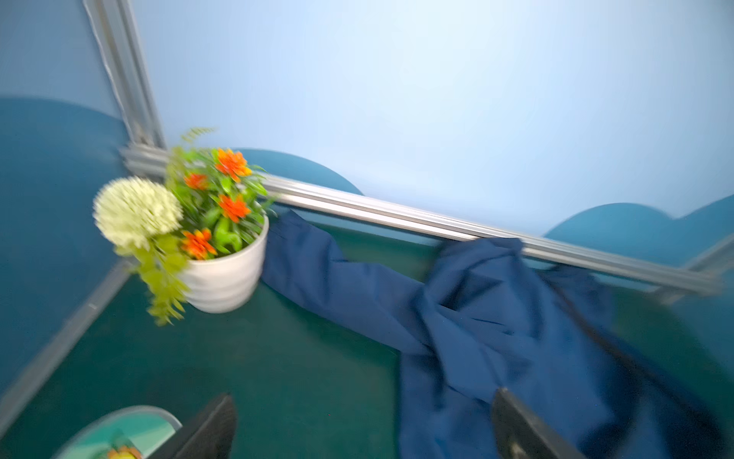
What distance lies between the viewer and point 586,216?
527 millimetres

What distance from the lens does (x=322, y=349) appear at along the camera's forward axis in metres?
0.348

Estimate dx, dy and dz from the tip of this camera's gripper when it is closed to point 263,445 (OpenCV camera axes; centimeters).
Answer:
(-10.3, 13.7, 17.4)

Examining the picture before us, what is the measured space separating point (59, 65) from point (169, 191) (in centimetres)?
22.2

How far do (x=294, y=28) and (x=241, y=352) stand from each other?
15.45 inches

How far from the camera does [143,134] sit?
1.307 feet

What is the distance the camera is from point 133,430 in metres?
0.188

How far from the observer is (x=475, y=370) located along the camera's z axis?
1.005 feet

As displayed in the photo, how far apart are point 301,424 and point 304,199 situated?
0.308 metres

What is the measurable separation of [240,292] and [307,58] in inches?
12.10

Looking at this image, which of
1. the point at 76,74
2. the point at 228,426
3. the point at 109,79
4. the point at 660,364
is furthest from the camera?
the point at 660,364

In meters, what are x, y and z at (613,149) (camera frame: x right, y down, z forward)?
(0.426, -0.163, 0.435)

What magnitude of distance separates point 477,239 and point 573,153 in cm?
20.5

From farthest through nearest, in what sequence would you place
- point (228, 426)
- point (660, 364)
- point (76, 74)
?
point (660, 364) → point (76, 74) → point (228, 426)

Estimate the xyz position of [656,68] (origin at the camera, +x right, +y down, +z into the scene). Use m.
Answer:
(0.407, -0.239, 0.358)

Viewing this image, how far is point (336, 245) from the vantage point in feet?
1.300

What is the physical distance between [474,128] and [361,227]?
0.841ft

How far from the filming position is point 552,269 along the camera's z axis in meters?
0.605

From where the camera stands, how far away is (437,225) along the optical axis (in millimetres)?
492

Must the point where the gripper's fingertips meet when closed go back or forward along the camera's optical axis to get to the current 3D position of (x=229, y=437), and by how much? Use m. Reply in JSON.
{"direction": "back", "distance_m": 0.019}

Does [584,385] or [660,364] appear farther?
[660,364]

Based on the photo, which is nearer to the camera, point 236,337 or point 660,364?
point 236,337

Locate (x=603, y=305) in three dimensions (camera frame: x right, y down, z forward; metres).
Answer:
(0.505, 0.103, 0.537)

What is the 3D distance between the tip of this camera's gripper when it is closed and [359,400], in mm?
253

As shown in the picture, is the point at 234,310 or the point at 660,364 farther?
the point at 660,364

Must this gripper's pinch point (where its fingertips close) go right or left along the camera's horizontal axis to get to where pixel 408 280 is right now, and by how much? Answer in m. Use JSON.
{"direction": "right", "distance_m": 0.065}

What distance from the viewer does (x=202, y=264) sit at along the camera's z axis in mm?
243
